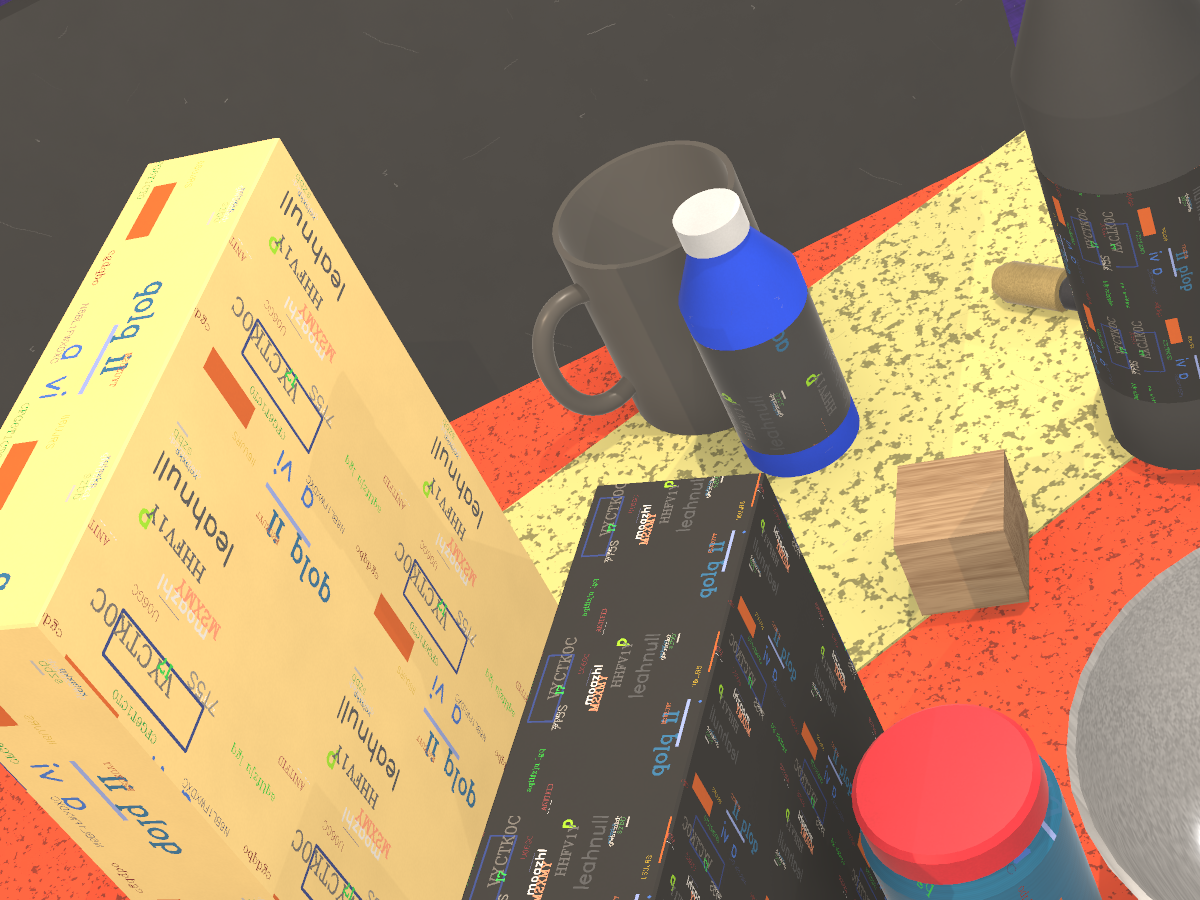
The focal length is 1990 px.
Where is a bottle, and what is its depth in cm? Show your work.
Pixel: (762, 339)
Edge pixels: (701, 355), (815, 307)
Size in the image = √((815 − 701)² + (355 − 307)²) = 124 px
Physical size ≈ 5.4 cm
Distance = focal length × physical size ÷ size in the image = 1990 × 5.4 ÷ 124 = 86.7 cm
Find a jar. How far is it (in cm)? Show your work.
Pixel: (966, 812)
Edge pixels: (852, 801), (1064, 801)
Size in the image = 1064 − 852 = 212 px
Physical size ≈ 6.4 cm
Distance = focal length × physical size ÷ size in the image = 1990 × 6.4 ÷ 212 = 60.1 cm
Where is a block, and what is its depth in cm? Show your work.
Pixel: (962, 533)
Edge pixels: (951, 458), (970, 608)
Size in the image = √((970 − 951)² + (608 − 458)²) = 151 px
Physical size ≈ 6.2 cm
Distance = focal length × physical size ÷ size in the image = 1990 × 6.2 ÷ 151 = 81.7 cm
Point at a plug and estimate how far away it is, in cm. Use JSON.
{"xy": [1033, 286], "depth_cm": 91.2}
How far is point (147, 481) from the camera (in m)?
0.572
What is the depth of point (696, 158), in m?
0.935
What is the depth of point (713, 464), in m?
0.934
